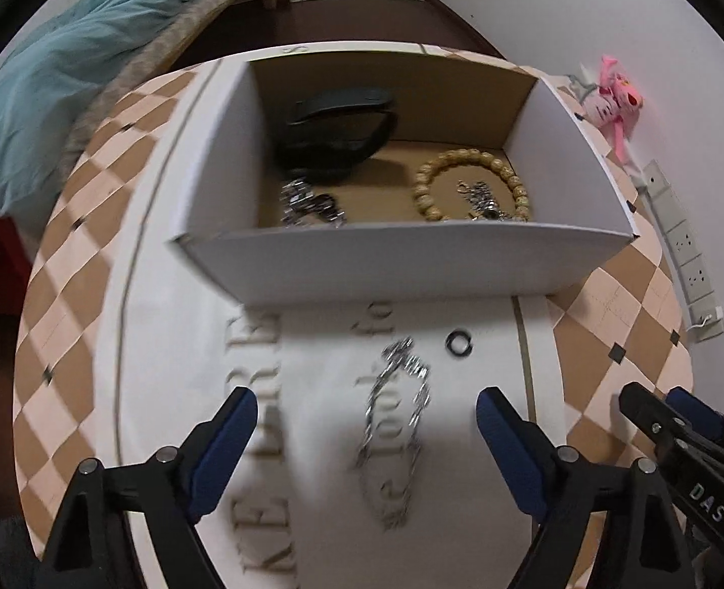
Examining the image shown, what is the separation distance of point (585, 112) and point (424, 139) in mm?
242

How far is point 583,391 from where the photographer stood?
0.445 ft

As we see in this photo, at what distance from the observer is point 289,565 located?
0.335ft

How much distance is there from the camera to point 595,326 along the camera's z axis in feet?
0.491

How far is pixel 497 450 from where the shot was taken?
8.8 cm

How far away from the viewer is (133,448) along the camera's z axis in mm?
117

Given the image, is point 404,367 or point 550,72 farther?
point 550,72

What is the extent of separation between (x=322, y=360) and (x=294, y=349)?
0.047 feet

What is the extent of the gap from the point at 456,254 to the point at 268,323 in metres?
0.093

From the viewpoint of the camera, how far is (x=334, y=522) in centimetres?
11.3

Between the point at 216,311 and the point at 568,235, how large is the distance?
0.162 meters

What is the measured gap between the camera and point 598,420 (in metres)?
0.129

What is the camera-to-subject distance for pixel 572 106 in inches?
9.46

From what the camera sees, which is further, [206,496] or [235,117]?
[235,117]

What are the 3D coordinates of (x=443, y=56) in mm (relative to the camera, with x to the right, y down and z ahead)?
(44, -132, 130)

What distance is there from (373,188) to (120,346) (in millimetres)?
176

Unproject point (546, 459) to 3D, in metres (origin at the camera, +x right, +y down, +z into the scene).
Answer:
(0.050, 0.045, 0.065)

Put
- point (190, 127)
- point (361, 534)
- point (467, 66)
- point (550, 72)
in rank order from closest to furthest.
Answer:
point (361, 534), point (467, 66), point (190, 127), point (550, 72)

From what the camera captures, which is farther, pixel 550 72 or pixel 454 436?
pixel 550 72

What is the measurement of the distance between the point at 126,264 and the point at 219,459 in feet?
0.495

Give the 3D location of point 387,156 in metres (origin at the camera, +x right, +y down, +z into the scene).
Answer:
(0.016, -0.089, 0.185)

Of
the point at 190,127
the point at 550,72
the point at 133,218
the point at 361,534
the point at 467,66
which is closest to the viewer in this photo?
the point at 361,534

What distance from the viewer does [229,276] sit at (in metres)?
0.110
